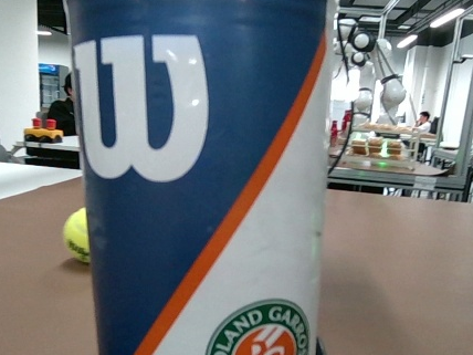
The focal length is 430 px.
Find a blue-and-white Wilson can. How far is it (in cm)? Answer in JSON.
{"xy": [200, 38], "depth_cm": 8.5}
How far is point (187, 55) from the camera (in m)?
0.086
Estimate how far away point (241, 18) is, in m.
0.085
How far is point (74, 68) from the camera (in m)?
0.099
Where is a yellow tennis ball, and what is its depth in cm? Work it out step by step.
Position in the image: (75, 227)
Opposite edges: (74, 213), (77, 258)
Apparent span = sqrt((77 - 74)**2 + (258 - 213)**2) = 45 px
Actual span ~ 5.0 cm
Distance from the camera = focal length * actual span / apparent span = 430 * 5.0 / 45 = 47.8 cm
